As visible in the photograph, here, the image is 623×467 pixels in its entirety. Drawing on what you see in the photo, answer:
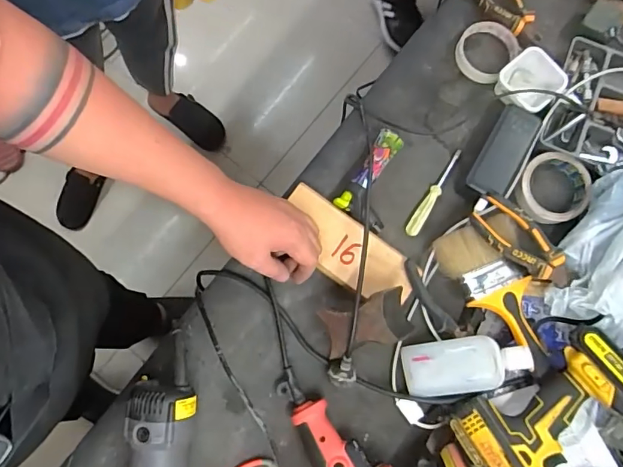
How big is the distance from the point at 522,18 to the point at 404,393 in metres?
0.541

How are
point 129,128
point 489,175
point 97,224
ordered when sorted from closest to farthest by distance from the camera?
point 129,128, point 489,175, point 97,224

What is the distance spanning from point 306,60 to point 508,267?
116.9 centimetres

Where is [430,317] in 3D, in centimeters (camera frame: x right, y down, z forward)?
(15.0, 10.6, 59.5)

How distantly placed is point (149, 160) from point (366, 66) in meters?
1.180

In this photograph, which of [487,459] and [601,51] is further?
[601,51]

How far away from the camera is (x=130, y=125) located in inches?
17.07

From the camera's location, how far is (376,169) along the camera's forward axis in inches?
24.44

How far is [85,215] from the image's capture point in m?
1.342

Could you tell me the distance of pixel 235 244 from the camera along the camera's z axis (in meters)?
0.527

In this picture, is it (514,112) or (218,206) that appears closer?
(218,206)

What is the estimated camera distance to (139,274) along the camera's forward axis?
1327 millimetres

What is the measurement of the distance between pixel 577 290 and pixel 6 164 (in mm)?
1480

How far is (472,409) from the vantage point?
555 mm

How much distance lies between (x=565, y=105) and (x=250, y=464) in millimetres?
628

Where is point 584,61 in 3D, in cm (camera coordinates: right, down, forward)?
(38.6, -24.3, 66.7)

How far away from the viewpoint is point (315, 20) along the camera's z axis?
5.094 feet

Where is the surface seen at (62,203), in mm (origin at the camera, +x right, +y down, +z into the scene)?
(-699, -83, 1325)

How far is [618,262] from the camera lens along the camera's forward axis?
0.539 meters

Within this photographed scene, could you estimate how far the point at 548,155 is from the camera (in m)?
0.639

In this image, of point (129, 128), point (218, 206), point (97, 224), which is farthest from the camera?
point (97, 224)

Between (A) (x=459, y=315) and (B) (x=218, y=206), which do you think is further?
(A) (x=459, y=315)

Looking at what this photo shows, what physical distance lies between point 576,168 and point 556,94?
0.104 meters
